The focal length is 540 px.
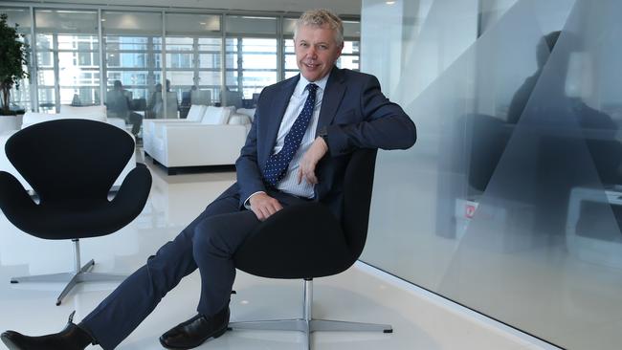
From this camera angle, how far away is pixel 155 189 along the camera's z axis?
6.11 meters

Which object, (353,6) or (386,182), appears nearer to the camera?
(386,182)

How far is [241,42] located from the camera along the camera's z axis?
12375mm

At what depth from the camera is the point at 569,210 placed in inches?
86.1

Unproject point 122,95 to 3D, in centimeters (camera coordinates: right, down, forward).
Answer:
(-408, -173, 1170)

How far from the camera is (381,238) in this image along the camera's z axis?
131 inches

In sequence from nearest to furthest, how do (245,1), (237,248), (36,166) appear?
(237,248) → (36,166) → (245,1)

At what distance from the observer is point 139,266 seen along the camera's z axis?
3.31m

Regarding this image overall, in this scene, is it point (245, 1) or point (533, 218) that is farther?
point (245, 1)

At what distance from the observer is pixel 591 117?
2.08 m

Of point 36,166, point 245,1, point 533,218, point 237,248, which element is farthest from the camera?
point 245,1

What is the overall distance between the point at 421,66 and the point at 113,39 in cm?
1000

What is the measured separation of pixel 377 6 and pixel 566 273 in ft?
6.24

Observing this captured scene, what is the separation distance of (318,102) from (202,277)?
0.84 meters

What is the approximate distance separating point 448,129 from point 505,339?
3.50 feet

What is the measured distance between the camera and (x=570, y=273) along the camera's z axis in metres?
2.20

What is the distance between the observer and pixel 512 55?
2.42m

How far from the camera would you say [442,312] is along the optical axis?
265 centimetres

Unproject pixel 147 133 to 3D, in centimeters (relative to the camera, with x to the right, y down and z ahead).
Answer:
(-273, -70, 902)

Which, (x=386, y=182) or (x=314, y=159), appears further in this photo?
(x=386, y=182)

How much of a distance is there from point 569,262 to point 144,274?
1.69m

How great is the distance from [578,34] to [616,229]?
76cm

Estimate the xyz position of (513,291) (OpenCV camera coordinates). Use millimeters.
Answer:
(926, 532, 2467)
